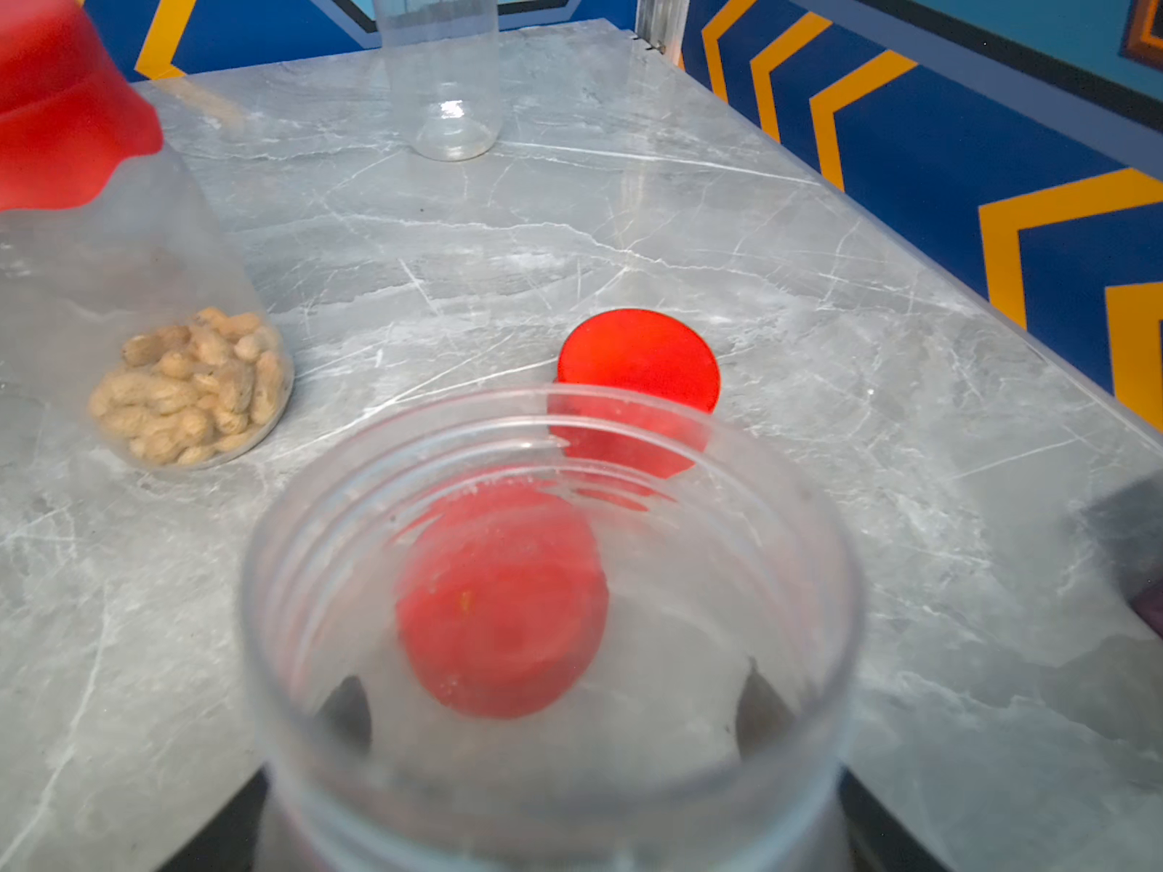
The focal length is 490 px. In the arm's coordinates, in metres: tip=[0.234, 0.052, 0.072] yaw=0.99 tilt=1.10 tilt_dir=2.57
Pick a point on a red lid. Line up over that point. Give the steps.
Red lid: at (9, 116)
Going straight down, the gripper lands at: (558, 743)
Error right in the image ≈ -0.121 m
Error up in the image ≈ 0.097 m
Image right, in the arm's axes = (cos(yaw), sin(yaw)) = (cos(0.99), sin(0.99)) = (0.549, 0.836)
Image up, in the arm's axes = (-sin(yaw), cos(yaw)) = (-0.836, 0.549)
Move = error right · image right + error up · image up = -0.121 · (0.549, 0.836) + 0.097 · (-0.836, 0.549) = (-0.148, -0.048) m
Target = tip + move = (0.234, 0.052) + (-0.148, -0.048) = (0.086, 0.004) m
Distance to move = √((-0.148)² + (-0.048)²) = 0.156 m
Lined up already (within 0.02 m)? 0.156 ≥ 0.02, so no
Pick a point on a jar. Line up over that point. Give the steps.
Jar: at (653, 752)
Going straight down, the gripper lands at: (558, 743)
Error right in the image ≈ 0.028 m
Error up in the image ≈ -0.002 m
Image right, in the arm's axes = (cos(yaw), sin(yaw)) = (cos(0.99), sin(0.99)) = (0.549, 0.836)
Image up, in the arm's axes = (-sin(yaw), cos(yaw)) = (-0.836, 0.549)
Move = error right · image right + error up · image up = 0.028 · (0.549, 0.836) + (-0.002) · (-0.836, 0.549) = (0.017, 0.022) m
Target = tip + move = (0.234, 0.052) + (0.017, 0.022) = (0.251, 0.074) m
Distance to move = √(0.017² + 0.022²) = 0.028 m
Lined up already (within 0.02 m)? 0.028 ≥ 0.02, so no
